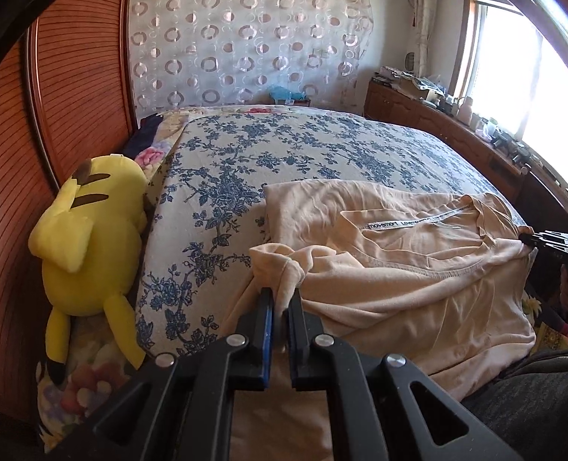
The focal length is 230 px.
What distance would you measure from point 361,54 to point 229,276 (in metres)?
2.410

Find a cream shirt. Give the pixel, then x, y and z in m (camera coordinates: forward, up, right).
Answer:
[396,272], at (0.155, -0.031, 0.083)

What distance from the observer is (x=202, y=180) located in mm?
256

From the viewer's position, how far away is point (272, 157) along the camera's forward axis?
30.9cm

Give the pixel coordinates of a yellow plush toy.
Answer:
[88, 227]

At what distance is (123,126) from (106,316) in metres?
1.030

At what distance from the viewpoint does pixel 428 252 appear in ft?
0.589

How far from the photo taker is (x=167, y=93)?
1.586 metres

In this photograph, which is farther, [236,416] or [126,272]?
[126,272]

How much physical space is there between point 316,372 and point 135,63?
230.4cm

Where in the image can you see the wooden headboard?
(69,84)

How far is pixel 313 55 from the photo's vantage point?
164.0 cm

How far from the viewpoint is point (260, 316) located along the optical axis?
87mm

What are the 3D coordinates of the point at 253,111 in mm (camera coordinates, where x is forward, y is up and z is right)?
(1211, 692, -178)

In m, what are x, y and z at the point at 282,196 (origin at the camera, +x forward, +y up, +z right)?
(0.188, 0.028, -0.001)

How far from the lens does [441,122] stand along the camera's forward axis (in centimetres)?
125.3

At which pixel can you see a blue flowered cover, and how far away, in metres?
(283, 152), 0.324 metres

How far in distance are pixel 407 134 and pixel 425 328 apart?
532mm

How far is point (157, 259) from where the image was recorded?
0.171 metres

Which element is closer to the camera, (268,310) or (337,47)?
(268,310)

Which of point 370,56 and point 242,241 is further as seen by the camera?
point 370,56
